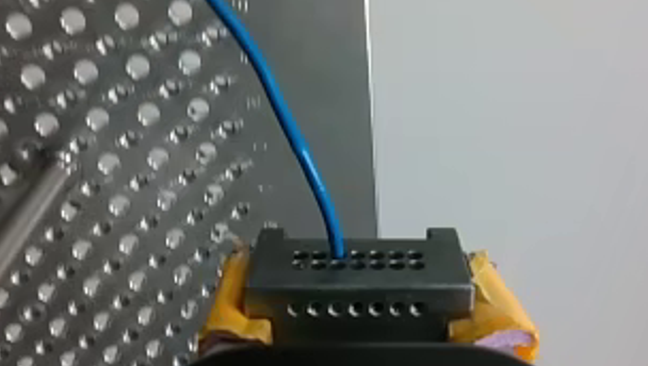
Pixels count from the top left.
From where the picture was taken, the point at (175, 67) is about 25.9 centimetres away.
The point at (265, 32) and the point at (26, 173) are 11.5 centimetres apart.
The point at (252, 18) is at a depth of 25.4 centimetres.
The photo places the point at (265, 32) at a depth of 25.7 centimetres.
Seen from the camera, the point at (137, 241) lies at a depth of 29.1 centimetres.
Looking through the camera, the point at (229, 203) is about 28.7 centimetres away.
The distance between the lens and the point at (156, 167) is 27.6 centimetres.
